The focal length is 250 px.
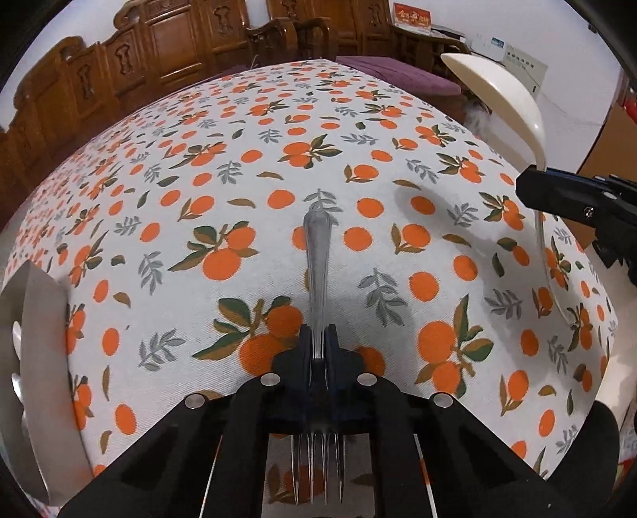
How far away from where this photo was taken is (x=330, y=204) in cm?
17.8

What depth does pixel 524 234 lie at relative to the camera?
16.8 centimetres

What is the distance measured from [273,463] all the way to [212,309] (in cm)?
9.5

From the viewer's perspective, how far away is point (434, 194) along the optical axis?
0.611 feet

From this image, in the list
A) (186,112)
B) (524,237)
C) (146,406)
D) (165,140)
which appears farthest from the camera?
(186,112)

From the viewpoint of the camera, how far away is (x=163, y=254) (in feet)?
0.517

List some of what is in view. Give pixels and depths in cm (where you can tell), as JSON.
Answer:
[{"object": "bench", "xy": [176, 43]}, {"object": "white ladle", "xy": [505, 104]}, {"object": "fork", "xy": [316, 287], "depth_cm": 14.2}]

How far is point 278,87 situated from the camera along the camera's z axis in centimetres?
32.5

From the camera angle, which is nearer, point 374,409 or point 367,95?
point 374,409

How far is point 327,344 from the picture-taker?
10.5cm

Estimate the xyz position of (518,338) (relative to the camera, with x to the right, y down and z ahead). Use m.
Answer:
(0.139, 0.046, 0.122)

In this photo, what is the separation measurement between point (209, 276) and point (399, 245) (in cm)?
12.8

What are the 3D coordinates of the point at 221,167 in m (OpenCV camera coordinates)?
(-0.092, -0.099, 0.206)

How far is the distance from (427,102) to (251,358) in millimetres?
1019

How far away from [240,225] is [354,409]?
0.142 m

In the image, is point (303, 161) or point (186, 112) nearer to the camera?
point (303, 161)

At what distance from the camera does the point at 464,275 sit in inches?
5.81

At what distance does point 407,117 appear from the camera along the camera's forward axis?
26.5 centimetres
